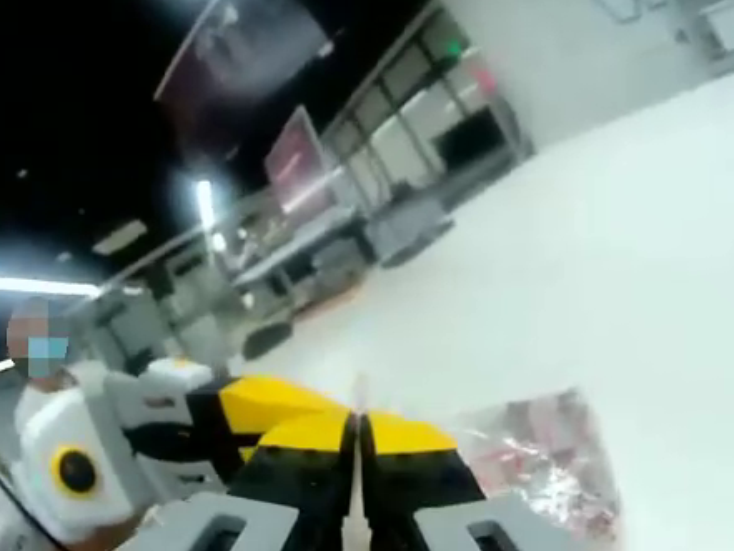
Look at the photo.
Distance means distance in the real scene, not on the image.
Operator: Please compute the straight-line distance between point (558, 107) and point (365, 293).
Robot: 2.49 m
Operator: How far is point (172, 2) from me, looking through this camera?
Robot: 1.53 m
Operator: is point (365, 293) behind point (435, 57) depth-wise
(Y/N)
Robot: N
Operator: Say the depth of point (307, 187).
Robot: 0.77 m
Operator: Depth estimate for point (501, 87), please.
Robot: 2.37 m
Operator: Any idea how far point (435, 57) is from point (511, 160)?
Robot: 1.73 m
